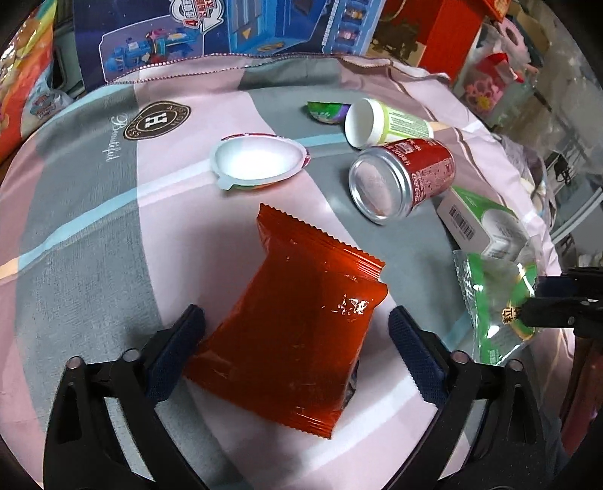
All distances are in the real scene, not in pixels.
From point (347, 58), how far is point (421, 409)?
1.391ft

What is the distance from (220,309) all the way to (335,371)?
0.069 meters

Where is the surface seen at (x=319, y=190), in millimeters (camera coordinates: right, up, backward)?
(18, 42, -175)

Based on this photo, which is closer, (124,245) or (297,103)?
(124,245)

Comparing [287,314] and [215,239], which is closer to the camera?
[287,314]

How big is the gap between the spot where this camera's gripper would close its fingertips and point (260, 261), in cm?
3.3

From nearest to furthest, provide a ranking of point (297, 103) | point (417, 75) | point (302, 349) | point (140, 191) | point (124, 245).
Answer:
point (302, 349) → point (124, 245) → point (140, 191) → point (297, 103) → point (417, 75)

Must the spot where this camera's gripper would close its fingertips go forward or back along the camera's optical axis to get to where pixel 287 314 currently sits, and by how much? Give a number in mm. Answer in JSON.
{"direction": "back", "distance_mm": 41}

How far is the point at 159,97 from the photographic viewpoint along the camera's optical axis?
201 mm

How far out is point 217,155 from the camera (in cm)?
14.6

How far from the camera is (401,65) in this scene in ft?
1.037

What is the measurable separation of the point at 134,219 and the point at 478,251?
10.23 inches

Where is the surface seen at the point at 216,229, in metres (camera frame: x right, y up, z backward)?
(-0.051, 0.010, -0.144)

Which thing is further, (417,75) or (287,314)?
(417,75)

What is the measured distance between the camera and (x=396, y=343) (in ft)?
0.323

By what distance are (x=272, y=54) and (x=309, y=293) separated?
31.2 centimetres

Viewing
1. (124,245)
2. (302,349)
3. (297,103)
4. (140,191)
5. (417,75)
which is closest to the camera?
(302,349)

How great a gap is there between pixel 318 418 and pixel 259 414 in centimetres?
2.7

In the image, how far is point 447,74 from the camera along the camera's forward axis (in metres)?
0.411

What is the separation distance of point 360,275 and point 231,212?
3.85 inches

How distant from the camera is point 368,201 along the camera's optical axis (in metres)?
0.159

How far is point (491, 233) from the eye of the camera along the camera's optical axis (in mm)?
132

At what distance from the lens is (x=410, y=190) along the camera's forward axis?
0.417 feet

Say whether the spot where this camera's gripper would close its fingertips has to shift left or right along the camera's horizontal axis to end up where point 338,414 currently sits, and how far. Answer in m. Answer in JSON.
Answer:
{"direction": "right", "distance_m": 0.020}

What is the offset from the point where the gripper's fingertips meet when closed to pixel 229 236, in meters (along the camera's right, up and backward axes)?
(-0.041, 0.040, -0.012)

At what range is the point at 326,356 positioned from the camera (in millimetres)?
86

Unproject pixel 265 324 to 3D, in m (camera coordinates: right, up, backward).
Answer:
(-0.012, -0.032, -0.089)
